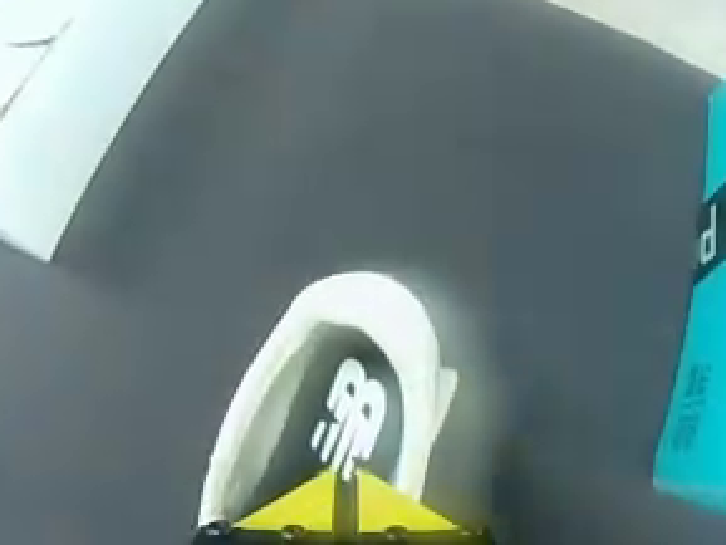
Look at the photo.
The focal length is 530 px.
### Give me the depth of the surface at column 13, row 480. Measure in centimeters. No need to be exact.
Depth: 25 cm.

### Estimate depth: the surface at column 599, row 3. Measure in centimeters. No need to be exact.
Maybe 132 cm.

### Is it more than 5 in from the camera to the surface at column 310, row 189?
Yep.

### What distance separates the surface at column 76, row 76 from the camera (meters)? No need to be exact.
Depth: 0.25 m.

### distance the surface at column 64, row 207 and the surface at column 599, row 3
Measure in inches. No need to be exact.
About 61 in apart.

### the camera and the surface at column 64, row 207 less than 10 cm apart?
Nope.

